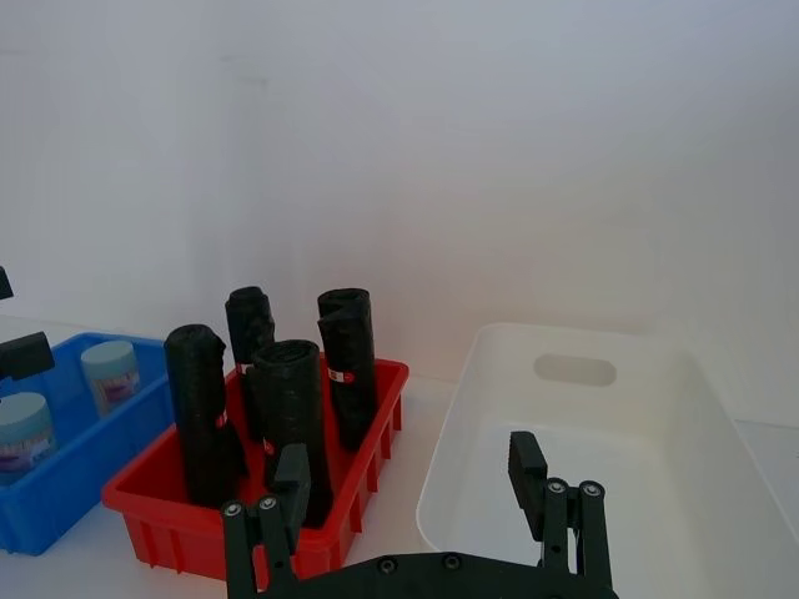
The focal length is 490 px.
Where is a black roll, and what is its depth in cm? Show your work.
Location: (345, 308)
Opposite edges: (328, 371), (373, 367)
Size in pixels = sqrt((373 - 328)**2 + (371 - 367)**2) = 45 px
True size ~ 4.1 cm
Depth = focal length * true size / size in pixels = 490 * 4.1 / 45 = 44.6 cm
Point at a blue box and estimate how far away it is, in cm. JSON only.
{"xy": [51, 498], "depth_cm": 38.1}
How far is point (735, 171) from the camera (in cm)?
44.8
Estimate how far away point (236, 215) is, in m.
0.618
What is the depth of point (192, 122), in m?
0.587
